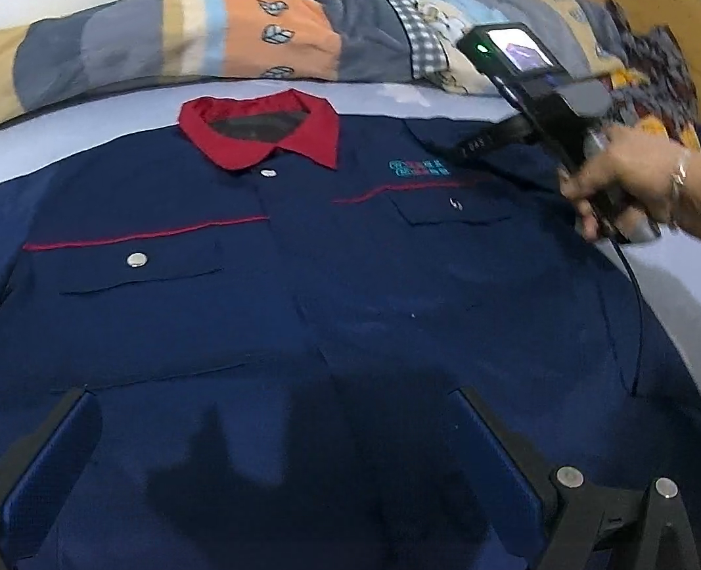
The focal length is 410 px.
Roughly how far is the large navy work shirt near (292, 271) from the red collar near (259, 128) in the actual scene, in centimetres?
22.1

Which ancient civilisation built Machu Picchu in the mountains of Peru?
Machu Picchu was built by the Inca civilisation.

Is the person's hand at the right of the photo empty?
No, the hand is holding a dark device with a small screen.

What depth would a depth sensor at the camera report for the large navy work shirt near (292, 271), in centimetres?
27.3

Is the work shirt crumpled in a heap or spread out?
Spread out

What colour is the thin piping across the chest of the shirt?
The piping across the chest is red.

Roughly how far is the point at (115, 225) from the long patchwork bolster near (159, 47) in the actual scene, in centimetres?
32.0

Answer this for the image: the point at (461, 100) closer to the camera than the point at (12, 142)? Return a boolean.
False

